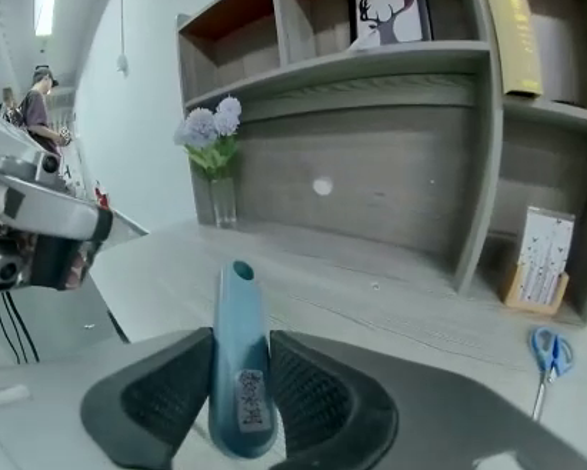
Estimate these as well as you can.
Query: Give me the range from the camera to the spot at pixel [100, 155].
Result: 165.5 centimeters
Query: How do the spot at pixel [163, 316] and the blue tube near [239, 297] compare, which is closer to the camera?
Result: the blue tube near [239, 297]
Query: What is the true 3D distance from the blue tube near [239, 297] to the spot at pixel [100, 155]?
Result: 269.5 centimeters
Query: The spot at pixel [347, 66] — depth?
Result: 29.8 centimeters
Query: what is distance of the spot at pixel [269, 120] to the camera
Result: 51.2 centimeters
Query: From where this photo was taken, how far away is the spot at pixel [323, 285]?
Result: 34.2 centimeters
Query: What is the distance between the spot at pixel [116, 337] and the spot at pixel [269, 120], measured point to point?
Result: 90.9 centimeters
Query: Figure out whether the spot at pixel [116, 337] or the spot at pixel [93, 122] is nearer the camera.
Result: the spot at pixel [116, 337]
